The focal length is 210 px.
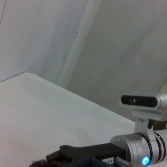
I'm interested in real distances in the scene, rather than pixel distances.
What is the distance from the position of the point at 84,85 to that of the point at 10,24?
1075 millimetres

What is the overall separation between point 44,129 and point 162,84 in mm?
1218

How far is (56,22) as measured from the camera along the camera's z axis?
0.790 m

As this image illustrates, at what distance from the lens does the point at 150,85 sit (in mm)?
1534

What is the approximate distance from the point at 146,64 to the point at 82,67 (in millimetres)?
447

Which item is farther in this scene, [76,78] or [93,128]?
[76,78]

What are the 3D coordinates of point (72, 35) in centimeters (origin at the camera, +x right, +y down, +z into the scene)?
(-5.6, -24.6, 109.2)

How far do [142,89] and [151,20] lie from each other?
0.481 meters

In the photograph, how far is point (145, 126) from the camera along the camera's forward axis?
36.6 cm

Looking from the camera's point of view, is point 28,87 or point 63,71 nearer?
point 28,87

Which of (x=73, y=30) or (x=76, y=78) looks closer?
(x=73, y=30)

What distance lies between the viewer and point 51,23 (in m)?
0.756

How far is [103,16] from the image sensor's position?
1.399 m

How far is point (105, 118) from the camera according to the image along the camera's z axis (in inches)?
27.48

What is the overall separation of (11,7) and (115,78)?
1113 millimetres

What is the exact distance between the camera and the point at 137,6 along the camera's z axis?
1.356 m

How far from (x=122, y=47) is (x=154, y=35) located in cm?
22.0

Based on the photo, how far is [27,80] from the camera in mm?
705

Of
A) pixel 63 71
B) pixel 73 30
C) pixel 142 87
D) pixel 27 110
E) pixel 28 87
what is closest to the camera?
pixel 27 110

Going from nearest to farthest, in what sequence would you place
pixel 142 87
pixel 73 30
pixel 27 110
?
pixel 27 110 < pixel 73 30 < pixel 142 87

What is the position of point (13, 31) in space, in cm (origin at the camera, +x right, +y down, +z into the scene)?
(-17.9, -13.4, 54.5)

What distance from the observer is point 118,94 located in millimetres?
1566

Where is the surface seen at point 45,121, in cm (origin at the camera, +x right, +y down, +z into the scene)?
(-9.7, 9.8, 54.6)
